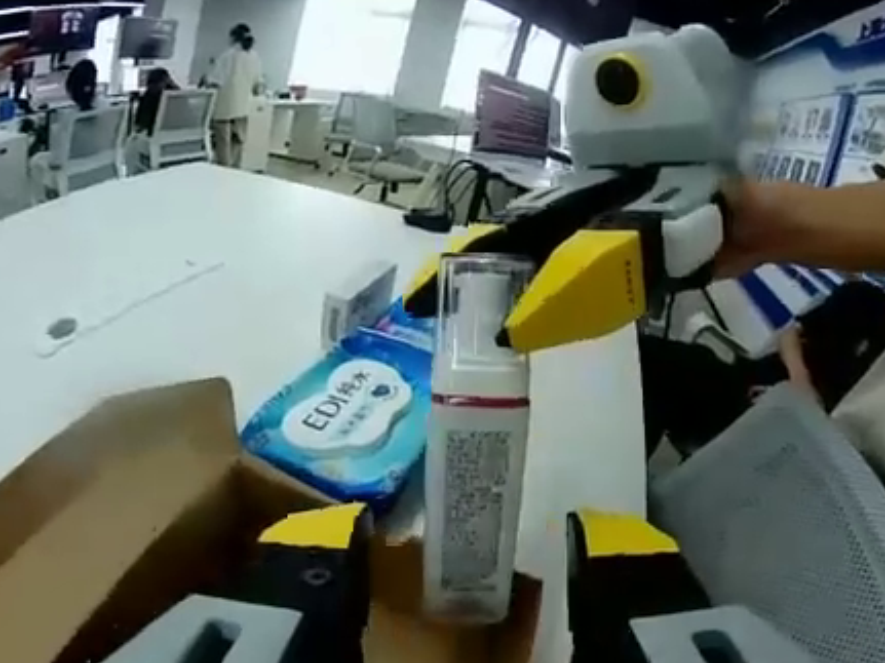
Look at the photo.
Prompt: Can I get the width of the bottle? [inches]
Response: 1.0

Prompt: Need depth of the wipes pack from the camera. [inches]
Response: 11.1

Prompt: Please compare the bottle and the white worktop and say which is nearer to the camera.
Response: bottle

